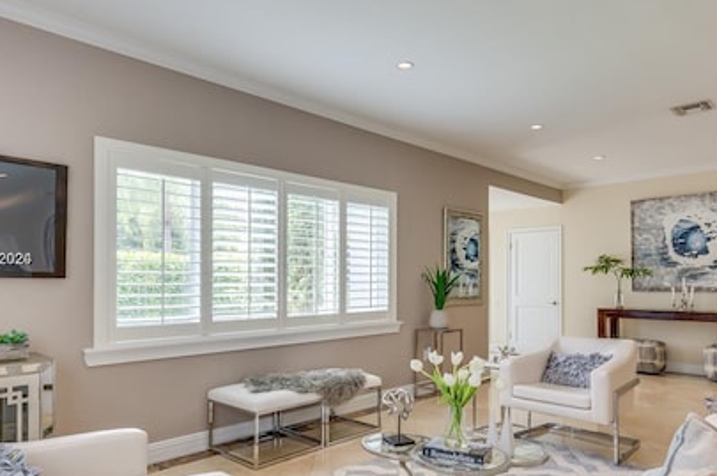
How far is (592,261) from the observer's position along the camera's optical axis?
770 cm

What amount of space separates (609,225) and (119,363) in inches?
267

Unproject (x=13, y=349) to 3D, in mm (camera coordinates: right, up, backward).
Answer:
(-1753, -574, -2683)

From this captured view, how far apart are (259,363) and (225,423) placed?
0.50 metres

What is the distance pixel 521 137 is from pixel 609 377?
9.34ft

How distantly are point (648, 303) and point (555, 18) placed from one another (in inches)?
213

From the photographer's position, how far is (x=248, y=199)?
4.02 m

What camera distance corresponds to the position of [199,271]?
369cm

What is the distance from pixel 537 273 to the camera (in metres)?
8.39

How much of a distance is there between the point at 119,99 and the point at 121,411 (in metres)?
1.99

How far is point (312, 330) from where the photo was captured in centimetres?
442

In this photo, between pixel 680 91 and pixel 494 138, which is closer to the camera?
pixel 680 91

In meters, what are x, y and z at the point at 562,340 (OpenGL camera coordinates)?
(1.67, -0.85, -4.21)

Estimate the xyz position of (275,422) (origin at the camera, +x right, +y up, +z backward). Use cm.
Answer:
(-66, -148, -413)

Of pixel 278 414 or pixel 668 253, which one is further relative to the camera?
pixel 668 253

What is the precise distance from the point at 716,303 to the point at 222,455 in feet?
20.6

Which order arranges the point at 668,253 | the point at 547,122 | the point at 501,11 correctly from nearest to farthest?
1. the point at 501,11
2. the point at 547,122
3. the point at 668,253

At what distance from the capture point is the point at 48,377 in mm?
2670

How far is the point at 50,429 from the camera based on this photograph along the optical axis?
8.69ft

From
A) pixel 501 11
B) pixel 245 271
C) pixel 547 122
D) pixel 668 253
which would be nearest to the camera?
pixel 501 11

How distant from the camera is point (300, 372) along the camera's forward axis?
13.7ft

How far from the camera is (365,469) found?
3338 millimetres
